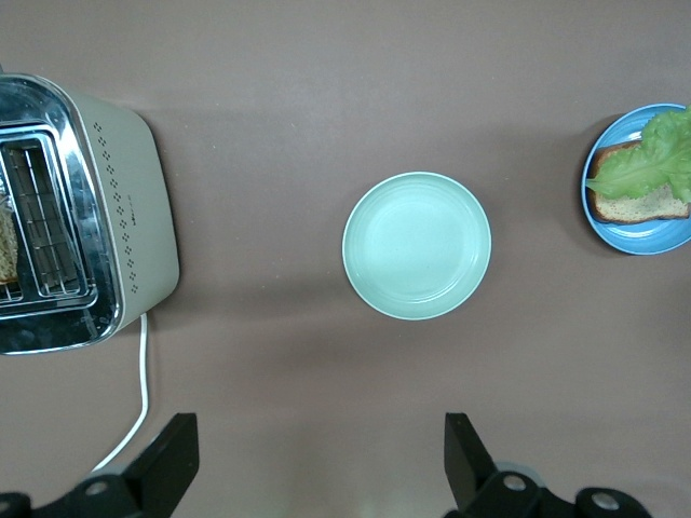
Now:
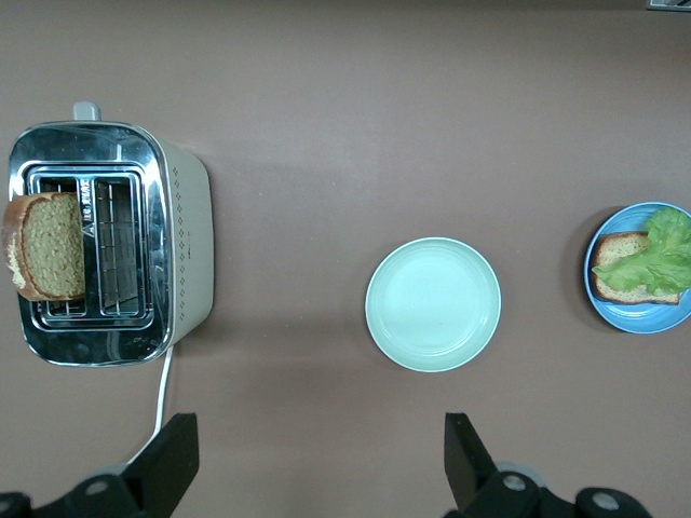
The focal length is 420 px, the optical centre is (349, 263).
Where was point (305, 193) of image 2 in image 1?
[262, 140]
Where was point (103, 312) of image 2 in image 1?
[41, 293]
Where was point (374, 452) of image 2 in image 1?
[372, 407]
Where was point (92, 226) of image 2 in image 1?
[8, 199]
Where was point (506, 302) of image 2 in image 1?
[497, 235]
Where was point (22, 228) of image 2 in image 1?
out of view
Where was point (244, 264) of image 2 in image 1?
[208, 226]
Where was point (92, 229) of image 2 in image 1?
[9, 203]
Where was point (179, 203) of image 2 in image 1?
[109, 163]
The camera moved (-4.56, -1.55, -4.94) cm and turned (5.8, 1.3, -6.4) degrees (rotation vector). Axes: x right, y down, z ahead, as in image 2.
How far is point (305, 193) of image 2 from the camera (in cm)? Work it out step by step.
Match in image 1: (262, 140)
Lens distortion: small
Corrected for the turn = (262, 140) rotated by (-5.8, -1.3, 6.4) degrees = (266, 175)
Parallax in x = 266 - 305 = -39 px
Pixels from centre = 266 - 349 = -83 px
Depth = (focal length * move right - pixels from centre * move ahead) / parallax = (420 * (-4.56) - (-83) * (-4.94)) / (-39) = (-1915.2 - 410.02) / (-39) = -2325.22 / (-39) = 59.6 cm
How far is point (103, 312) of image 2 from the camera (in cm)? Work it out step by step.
Match in image 1: (41, 293)
Lens distortion: small
Corrected for the turn = (41, 293) rotated by (-5.8, -1.3, 6.4) degrees = (20, 301)
Parallax in x = 20 - 103 = -83 px
Pixels from centre = 20 - 349 = -329 px
Depth = (focal length * move right - pixels from centre * move ahead) / parallax = (420 * (-4.56) - (-329) * (-4.94)) / (-83) = (-1915.2 - 1625.26) / (-83) = -3540.46 / (-83) = 42.7 cm
